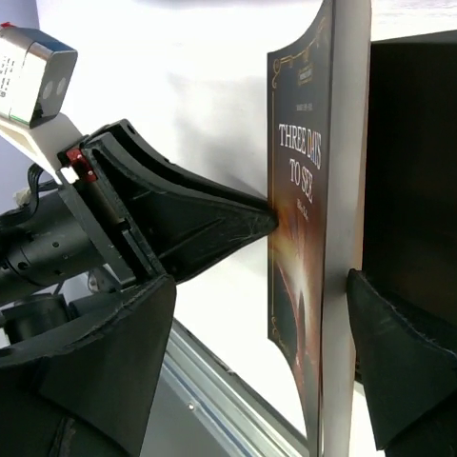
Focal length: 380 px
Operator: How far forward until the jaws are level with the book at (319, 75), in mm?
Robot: 53 millimetres
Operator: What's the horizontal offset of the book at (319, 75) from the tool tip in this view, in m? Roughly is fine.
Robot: Right: 0.02 metres
